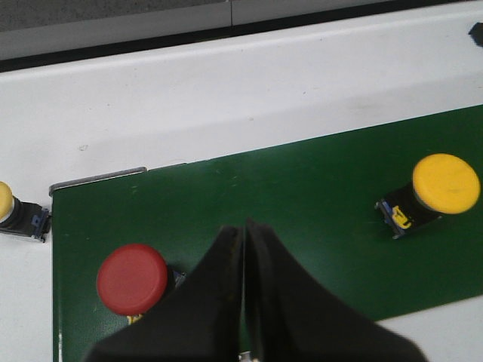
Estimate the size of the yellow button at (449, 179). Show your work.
Actual size ≈ 3.8 cm
Edges: (425, 204), (466, 163)
Size in the image = √((466 − 425)² + (204 − 163)²) = 58 px
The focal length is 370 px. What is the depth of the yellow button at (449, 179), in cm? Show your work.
Distance = focal length × actual size ÷ size in the image = 370 × 3.8 ÷ 58 = 24.2 cm
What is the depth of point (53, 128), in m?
0.399
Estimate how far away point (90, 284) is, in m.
0.271
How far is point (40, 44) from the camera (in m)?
0.415
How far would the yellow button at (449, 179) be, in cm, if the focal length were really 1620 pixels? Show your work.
Distance = focal length × actual size ÷ size in the image = 1620 × 3.8 ÷ 58 = 106.1 cm
